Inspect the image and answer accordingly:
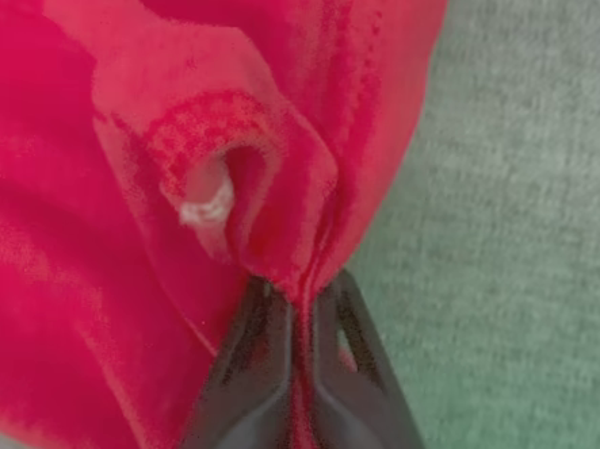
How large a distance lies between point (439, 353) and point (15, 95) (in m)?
0.08

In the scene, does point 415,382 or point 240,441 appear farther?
point 415,382

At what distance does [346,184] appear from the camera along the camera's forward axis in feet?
0.33

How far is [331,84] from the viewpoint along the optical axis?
0.10m

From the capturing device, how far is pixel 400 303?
110 mm

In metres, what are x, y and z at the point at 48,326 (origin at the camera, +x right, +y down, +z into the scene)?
(-0.039, 0.016, 0.106)

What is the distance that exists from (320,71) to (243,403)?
5.3 centimetres

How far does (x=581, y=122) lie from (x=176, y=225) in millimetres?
67

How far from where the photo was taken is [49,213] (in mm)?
106

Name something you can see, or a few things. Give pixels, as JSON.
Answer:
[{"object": "puckered red hem", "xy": [228, 156]}]

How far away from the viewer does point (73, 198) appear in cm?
10.6

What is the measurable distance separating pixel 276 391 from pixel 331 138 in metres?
0.04

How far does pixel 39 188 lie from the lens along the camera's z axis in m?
0.11

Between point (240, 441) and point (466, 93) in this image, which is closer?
point (240, 441)

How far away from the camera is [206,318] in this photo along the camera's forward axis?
0.10 meters

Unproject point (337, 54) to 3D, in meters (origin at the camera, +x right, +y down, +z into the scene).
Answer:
(0.006, -0.027, 0.103)

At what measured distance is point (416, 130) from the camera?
11.0 centimetres
